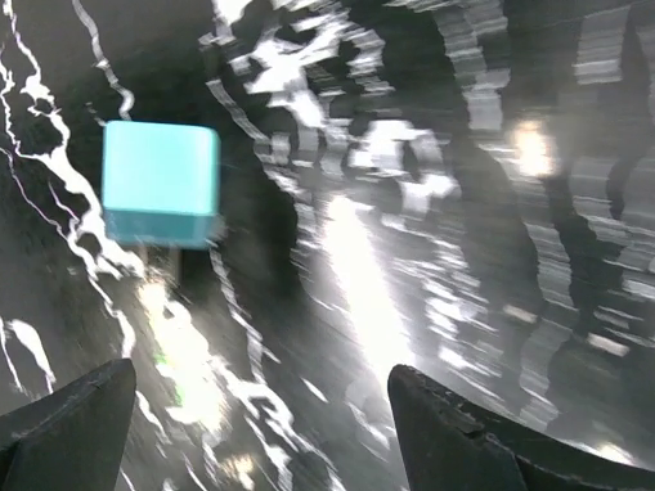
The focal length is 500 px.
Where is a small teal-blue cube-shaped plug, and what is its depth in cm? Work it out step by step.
Position in the image: (160, 167)
Edge pixels: (157, 245), (163, 123)
Size in pixels = √((163 − 157)² + (245 − 123)²) = 122 px
Real size ≈ 4.6 cm
Depth = focal length × real size / size in pixels = 500 × 4.6 / 122 = 18.9 cm
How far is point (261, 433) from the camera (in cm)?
24.6
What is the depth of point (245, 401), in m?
0.24
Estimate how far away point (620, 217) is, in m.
0.22
